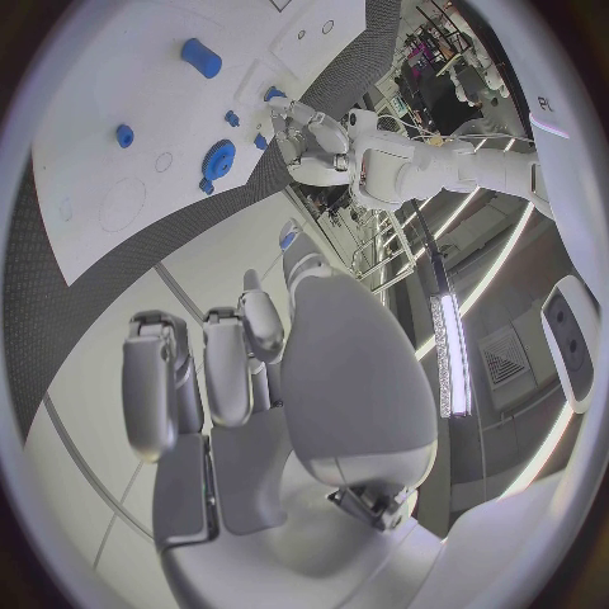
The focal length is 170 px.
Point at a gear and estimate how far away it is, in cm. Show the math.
Pixel: (218, 161)
Edge pixels: (208, 180), (229, 139)
Span in pixels = √((229 − 208)² + (180 − 139)²) = 46 px
True span ≈ 6.2 cm
Distance = focal length × true span / span in pixels = 170 × 6.2 / 46 = 22.9 cm
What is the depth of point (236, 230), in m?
1.146
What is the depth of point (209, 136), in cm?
17.7
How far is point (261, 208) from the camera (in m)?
1.285
